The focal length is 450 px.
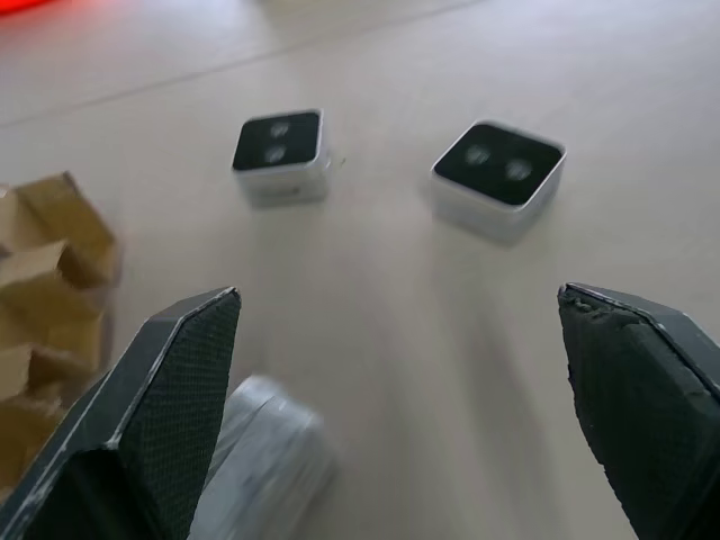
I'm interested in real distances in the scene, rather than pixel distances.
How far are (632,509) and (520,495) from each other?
0.168ft

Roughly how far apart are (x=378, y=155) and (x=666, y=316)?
160 millimetres

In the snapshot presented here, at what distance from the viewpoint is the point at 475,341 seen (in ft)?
0.490

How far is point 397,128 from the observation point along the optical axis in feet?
0.730

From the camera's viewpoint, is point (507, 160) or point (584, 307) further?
point (507, 160)

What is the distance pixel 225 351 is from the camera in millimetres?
93

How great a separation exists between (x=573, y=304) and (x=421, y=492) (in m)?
0.069

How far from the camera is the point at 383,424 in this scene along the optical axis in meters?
0.137

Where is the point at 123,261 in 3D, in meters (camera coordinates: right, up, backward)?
(-0.103, 0.003, -0.198)

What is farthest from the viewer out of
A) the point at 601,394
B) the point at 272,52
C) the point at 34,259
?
the point at 272,52

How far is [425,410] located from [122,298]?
13.3cm

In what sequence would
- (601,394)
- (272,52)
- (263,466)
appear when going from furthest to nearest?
(272,52) > (263,466) > (601,394)

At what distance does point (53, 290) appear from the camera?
0.159 meters

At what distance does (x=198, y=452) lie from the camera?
7.4cm

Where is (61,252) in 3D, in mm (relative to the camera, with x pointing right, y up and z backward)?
(-112, 6, -168)

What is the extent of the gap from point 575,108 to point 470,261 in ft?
0.333

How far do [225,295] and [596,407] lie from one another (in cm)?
7.6

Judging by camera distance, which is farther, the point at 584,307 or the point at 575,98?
the point at 575,98

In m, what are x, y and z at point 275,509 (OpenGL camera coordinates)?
(-0.020, -0.061, -0.112)

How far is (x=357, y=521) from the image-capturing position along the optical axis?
122 millimetres

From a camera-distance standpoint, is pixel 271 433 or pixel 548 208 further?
pixel 548 208

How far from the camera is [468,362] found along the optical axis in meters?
0.145

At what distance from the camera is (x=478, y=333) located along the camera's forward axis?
0.496 ft
